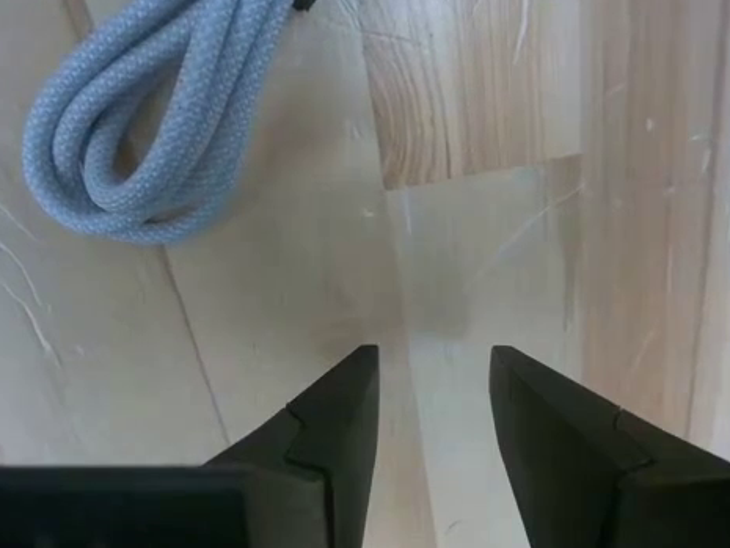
Q: If I'm looking through this camera, how far away is the spot at x=628, y=305, in cm?
A: 12.2 cm
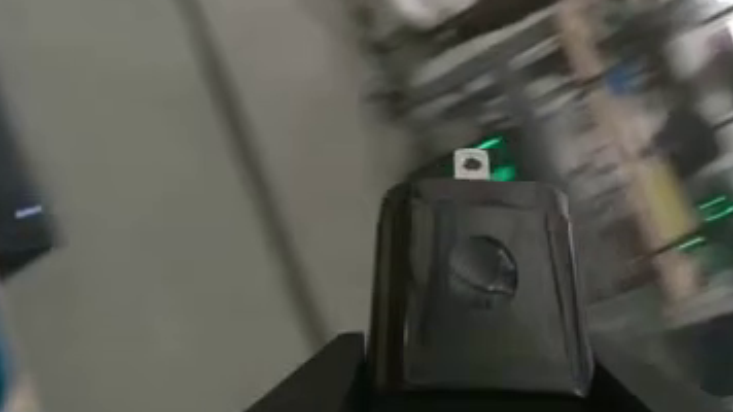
Q: If I'm looking through this camera, how far away is the spot at x=29, y=324, in cm?
A: 127.7 cm
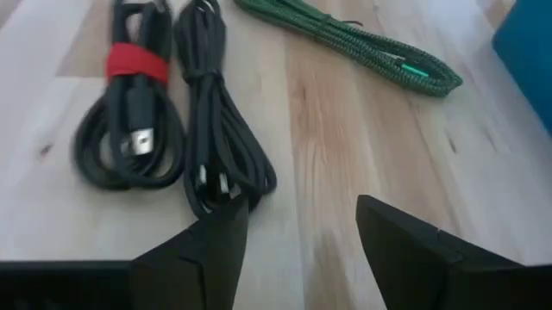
Q: If I'm looking through this camera, how far away is the spot at x=342, y=229, in cm?
A: 12.9 cm
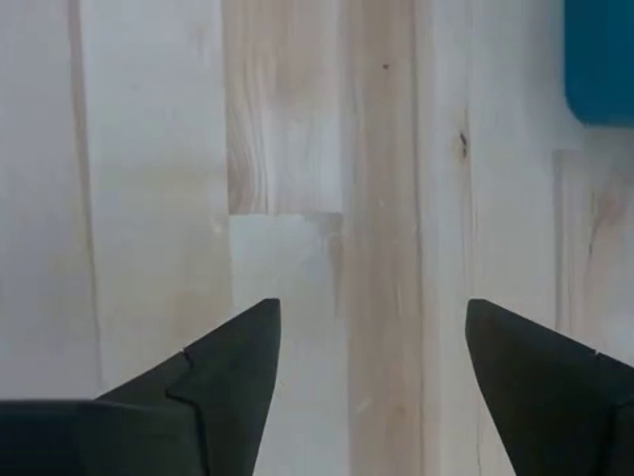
Q: If I'm looking through this camera, how far away is the spot at x=497, y=314, in cm?
A: 9.3 cm
